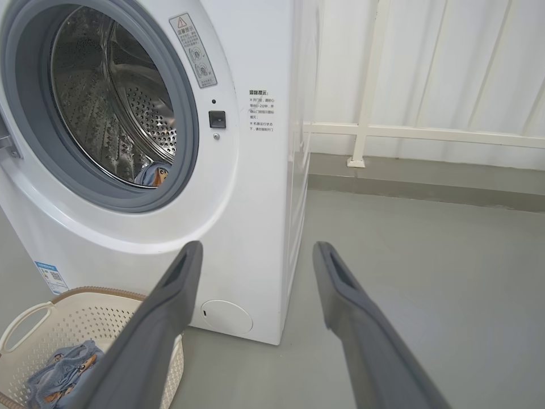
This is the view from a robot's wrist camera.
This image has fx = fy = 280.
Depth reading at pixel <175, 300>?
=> Around 74mm.
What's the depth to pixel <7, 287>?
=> Around 666mm.
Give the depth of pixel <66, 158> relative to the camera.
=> Around 460mm.
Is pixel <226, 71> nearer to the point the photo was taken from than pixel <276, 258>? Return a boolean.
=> True
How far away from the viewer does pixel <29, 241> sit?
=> Around 534mm.
